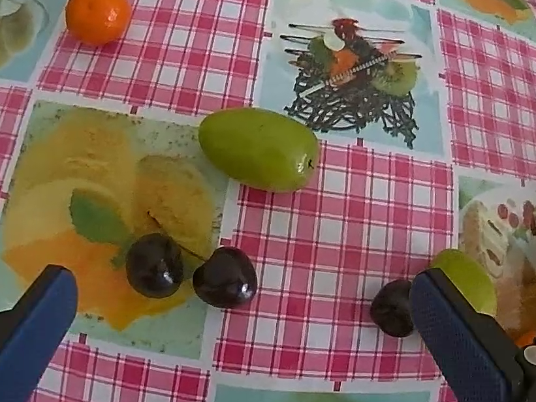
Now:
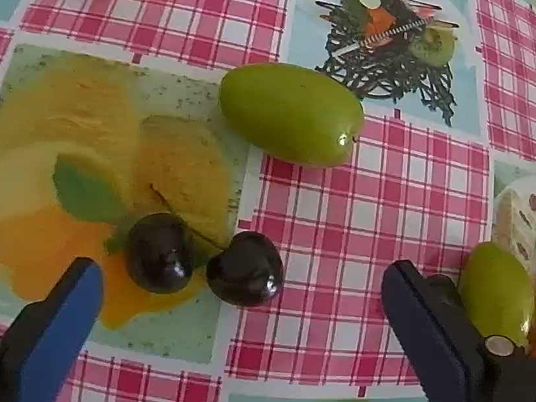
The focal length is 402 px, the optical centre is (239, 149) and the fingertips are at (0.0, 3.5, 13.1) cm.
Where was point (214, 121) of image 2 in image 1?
[198, 158]
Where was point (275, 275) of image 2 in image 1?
[248, 282]
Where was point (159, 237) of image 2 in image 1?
[152, 253]
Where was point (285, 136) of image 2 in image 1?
[253, 168]
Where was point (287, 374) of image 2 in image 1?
[266, 368]
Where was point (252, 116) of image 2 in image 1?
[225, 153]
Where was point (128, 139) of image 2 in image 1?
[129, 176]
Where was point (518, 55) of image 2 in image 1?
[484, 75]
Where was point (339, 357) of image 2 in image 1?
[313, 354]
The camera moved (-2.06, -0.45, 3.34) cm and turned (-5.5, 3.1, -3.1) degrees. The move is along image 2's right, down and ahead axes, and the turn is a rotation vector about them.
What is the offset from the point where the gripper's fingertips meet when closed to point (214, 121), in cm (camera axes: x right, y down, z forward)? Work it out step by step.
In image 1: (198, 158)
Lens distortion: small
Corrected for the turn = (198, 158) rotated by (5.5, -3.1, 3.1) degrees = (176, 116)
Disparity in x = 176 − 214 = -38 px
Pixels from centre = 176 − 239 = -63 px
Depth = (focal length × move right − pixels from centre × move ahead) ÷ disparity = (402 × (-2.06) − (-63) × 3.34) ÷ (-38) = (-828.12 − (-210.42)) ÷ (-38) = -617.7 ÷ (-38) = 16.3 cm
Right of the camera = (x − centre x) × depth ÷ focal length = (214 − 239) × 16.3 ÷ 402 = -1.0 cm
Down from the camera = (y − centre y) × depth ÷ focal length = (121 − 149) × 16.3 ÷ 402 = -1.1 cm
Offset = (right, down, depth) − fingertips = (-1.0, -1.1, 16.3) − (0.0, 3.5, 13.1) = (-1.0, -4.6, 3.2) cm
Is that point where the fingertips would close? no
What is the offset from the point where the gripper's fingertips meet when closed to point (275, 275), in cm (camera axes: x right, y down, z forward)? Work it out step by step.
In image 1: (248, 282)
Lens distortion: small
Corrected for the turn = (248, 282) rotated by (5.5, -3.1, 3.1) degrees = (220, 240)
Disparity in x = 220 − 275 = -55 px
Pixels from centre = 220 − 239 = -19 px
Depth = (focal length × move right − pixels from centre × move ahead) ÷ disparity = (402 × (-2.06) − (-19) × 3.34) ÷ (-55) = (-828.12 − (-63.46)) ÷ (-55) = -764.66 ÷ (-55) = 13.9 cm
Right of the camera ≈ 1.3 cm
Down from the camera ≈ 4.5 cm
Offset = (right, down, depth) − fingertips = (1.3, 4.5, 13.9) − (0.0, 3.5, 13.1) = (1.3, 1.0, 0.8) cm
Is that point where the fingertips would close? maybe
